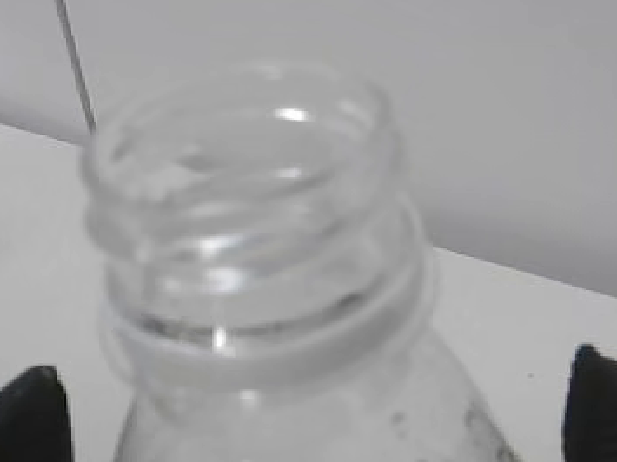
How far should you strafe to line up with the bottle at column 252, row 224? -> Measured sideways from the fingers, the position of the bottle at column 252, row 224 is 25 mm to the left.
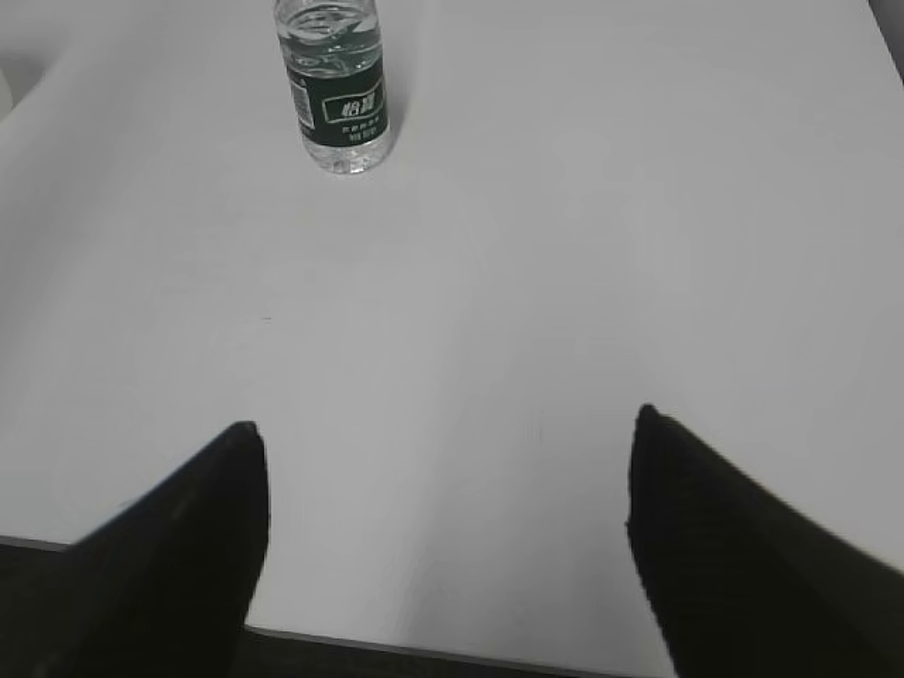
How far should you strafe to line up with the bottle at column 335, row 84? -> Measured sideways from the fingers, the position of the bottle at column 335, row 84 is 61 mm to the left.
